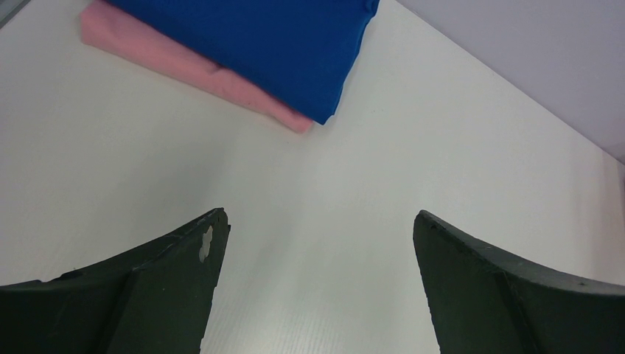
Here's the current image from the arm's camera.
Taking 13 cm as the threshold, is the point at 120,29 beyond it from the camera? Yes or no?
Yes
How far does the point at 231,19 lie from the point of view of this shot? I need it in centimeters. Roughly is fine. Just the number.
30
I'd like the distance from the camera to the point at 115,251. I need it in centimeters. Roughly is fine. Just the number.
26
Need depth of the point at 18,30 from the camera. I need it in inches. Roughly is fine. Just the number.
11
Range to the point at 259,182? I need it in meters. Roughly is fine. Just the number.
0.32
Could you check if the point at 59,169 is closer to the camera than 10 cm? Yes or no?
No
